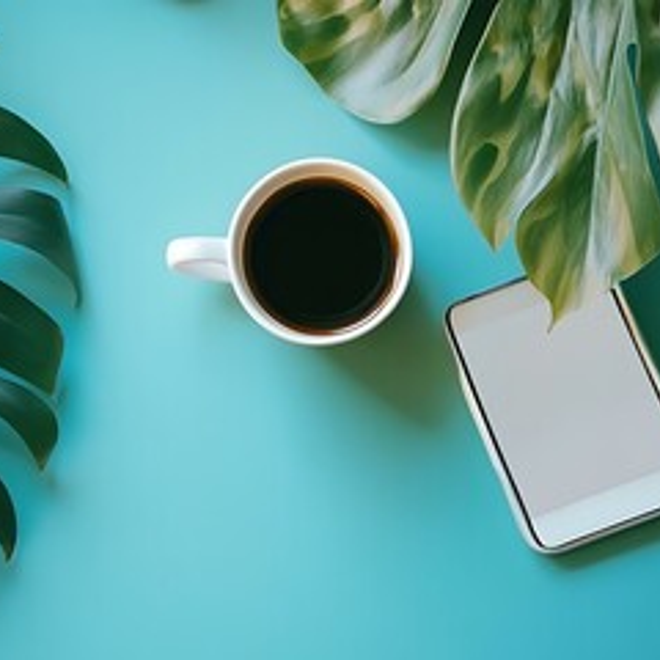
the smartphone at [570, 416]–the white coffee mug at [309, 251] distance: 15.5 cm
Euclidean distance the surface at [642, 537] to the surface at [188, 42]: 34.2 cm
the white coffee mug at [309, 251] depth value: 105.4 cm
